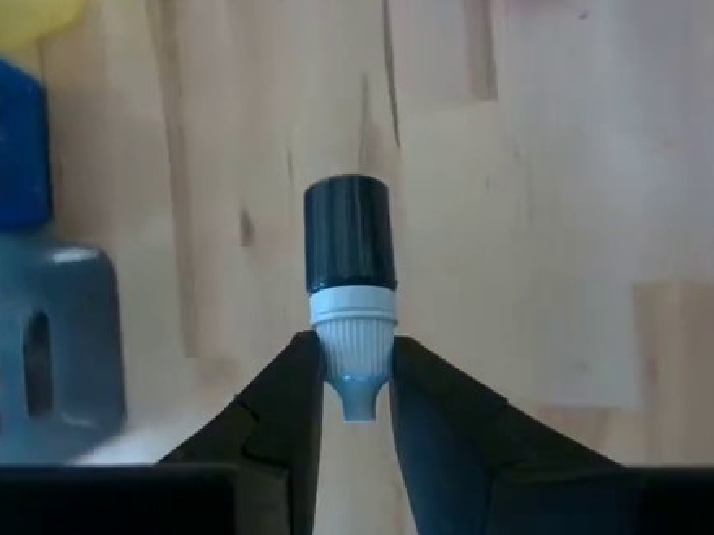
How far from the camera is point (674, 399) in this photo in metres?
0.208

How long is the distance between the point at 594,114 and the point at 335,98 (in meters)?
0.111

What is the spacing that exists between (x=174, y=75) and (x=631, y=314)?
0.826ft

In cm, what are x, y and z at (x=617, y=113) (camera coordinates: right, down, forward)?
(10.0, -6.0, 21.2)

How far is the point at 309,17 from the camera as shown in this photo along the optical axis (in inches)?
10.03

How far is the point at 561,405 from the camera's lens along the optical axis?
22.2 cm

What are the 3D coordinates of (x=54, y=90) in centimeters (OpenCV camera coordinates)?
(-19.3, -11.3, 31.6)

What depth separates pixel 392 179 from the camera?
243mm

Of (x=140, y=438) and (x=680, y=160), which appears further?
(x=140, y=438)

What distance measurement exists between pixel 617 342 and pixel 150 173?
0.810ft

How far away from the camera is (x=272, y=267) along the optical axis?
0.266 metres

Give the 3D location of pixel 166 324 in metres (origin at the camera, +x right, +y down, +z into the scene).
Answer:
(-0.108, 0.032, 0.290)

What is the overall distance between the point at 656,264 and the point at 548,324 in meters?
0.045

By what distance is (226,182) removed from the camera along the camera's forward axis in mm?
274

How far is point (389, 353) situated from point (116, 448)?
27.2 cm

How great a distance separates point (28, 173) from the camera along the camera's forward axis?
0.981 feet

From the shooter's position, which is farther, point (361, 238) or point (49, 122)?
point (49, 122)

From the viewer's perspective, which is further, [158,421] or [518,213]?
[158,421]

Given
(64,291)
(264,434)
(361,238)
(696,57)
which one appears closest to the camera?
(264,434)

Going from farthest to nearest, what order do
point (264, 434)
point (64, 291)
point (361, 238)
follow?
point (64, 291), point (361, 238), point (264, 434)

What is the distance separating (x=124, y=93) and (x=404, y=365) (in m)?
0.277

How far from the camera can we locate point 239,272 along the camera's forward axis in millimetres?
273

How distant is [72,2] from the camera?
296 mm
